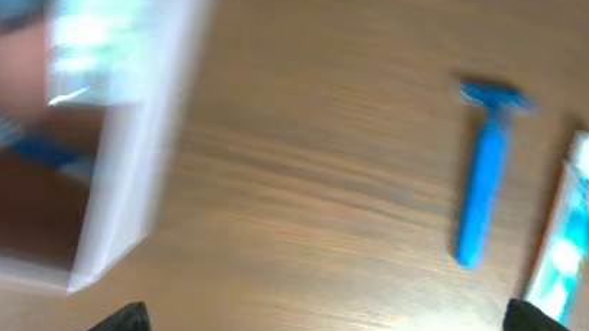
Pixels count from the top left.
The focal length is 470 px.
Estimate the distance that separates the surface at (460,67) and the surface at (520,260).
13.3 cm
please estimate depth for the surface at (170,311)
30.3 cm
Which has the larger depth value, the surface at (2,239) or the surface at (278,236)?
The surface at (278,236)
